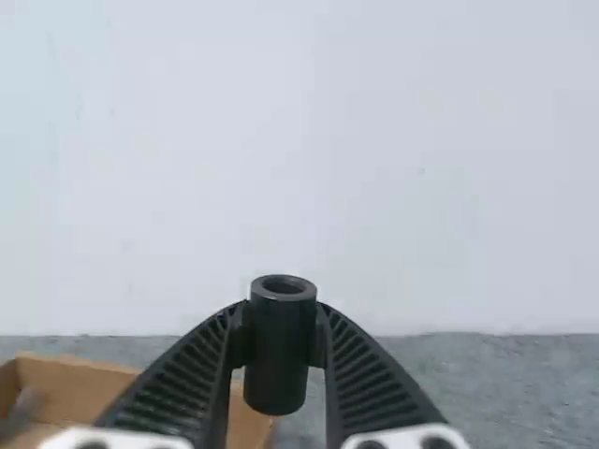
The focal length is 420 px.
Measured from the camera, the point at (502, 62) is 29.8 cm away.
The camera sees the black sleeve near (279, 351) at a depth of 11.5 cm.
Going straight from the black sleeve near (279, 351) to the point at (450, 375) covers 21.3 cm.
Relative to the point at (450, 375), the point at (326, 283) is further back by 5.4 cm.
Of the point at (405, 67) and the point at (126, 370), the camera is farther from the point at (405, 67).
